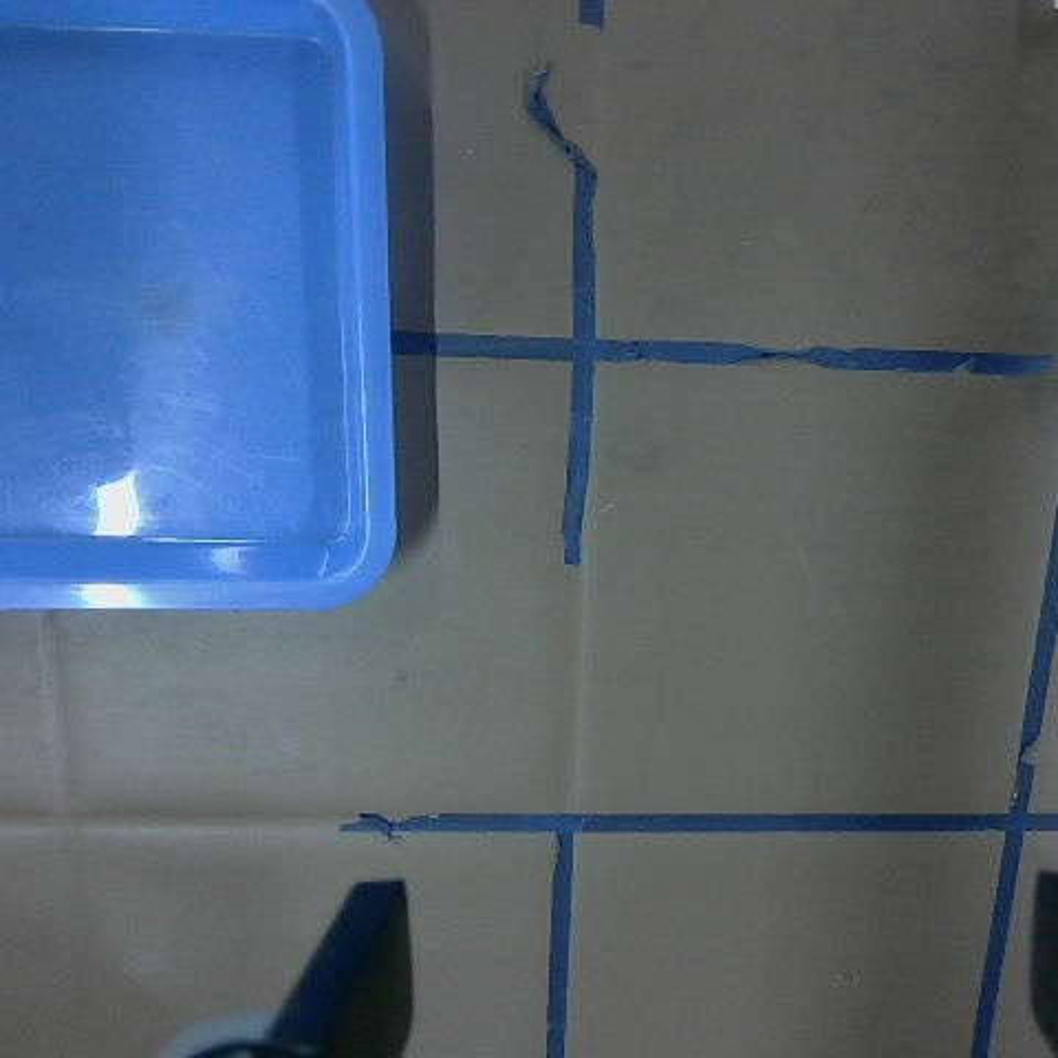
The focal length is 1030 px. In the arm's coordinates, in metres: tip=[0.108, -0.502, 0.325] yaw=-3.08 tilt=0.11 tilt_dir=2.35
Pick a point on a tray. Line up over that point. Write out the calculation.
Tray: at (153, 265)
Where the gripper would land: (615, 518)
Gap right in the image ≈ -0.196 m
Gap up in the image ≈ 0.120 m
Image right, in the arm's axes = (cos(yaw), sin(yaw)) = (cos(-3.08), sin(-3.08)) = (-0.998, -0.062)
Image up, in the arm's axes = (-sin(yaw), cos(yaw)) = (0.062, -0.998)
Move = gap right × image right + gap up × image up = -0.196 × (-0.998, -0.062) + 0.120 × (0.062, -0.998) = (0.203, -0.108) m
Goal = tip + move = (0.108, -0.502) + (0.203, -0.108) = (0.311, -0.610) m
Distance to move = √(0.203² + (-0.108)²) = 0.230 m
Lined up before the move (within 0.02 m)? 0.230 ≥ 0.02, so no
